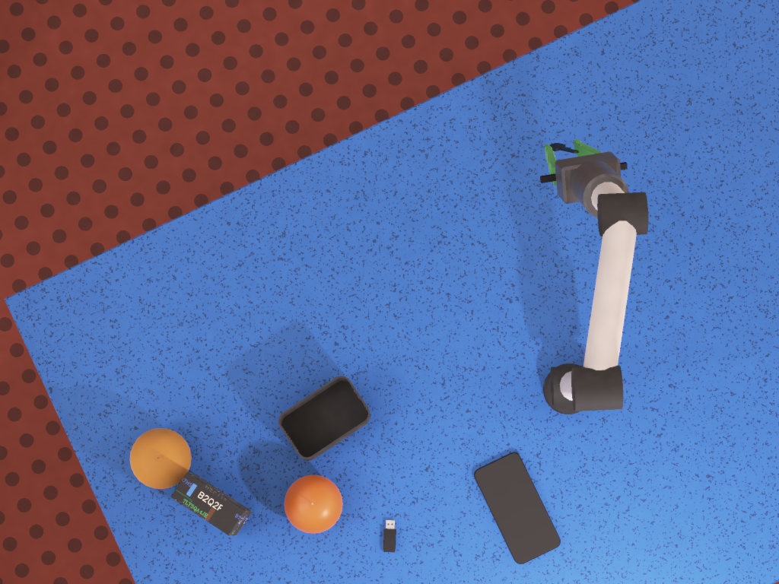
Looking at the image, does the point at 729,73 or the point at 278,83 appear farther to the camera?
the point at 278,83

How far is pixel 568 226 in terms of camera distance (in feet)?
10.344

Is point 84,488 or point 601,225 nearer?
point 601,225

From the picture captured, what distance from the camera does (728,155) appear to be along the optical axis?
3.164 m

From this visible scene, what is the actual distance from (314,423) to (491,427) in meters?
0.243

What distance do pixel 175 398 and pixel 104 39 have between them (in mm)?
1196

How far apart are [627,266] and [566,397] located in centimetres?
29.8

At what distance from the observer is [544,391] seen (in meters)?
3.105

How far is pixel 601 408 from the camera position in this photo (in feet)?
8.854

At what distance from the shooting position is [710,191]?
315.8 cm

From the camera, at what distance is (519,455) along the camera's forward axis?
311.2cm

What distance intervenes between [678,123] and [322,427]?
0.651 m

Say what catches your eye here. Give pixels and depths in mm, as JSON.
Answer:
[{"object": "phone", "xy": [517, 508], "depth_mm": 3104}, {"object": "USB stick", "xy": [389, 537], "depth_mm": 3100}]

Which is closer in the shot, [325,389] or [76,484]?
[325,389]

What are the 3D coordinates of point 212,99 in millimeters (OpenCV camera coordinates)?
(-320, -348, 4123)

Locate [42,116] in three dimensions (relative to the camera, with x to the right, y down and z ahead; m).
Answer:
(-0.626, -0.317, 4.119)

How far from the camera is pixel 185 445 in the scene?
306.7 centimetres

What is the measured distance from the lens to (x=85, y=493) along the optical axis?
404.9 cm
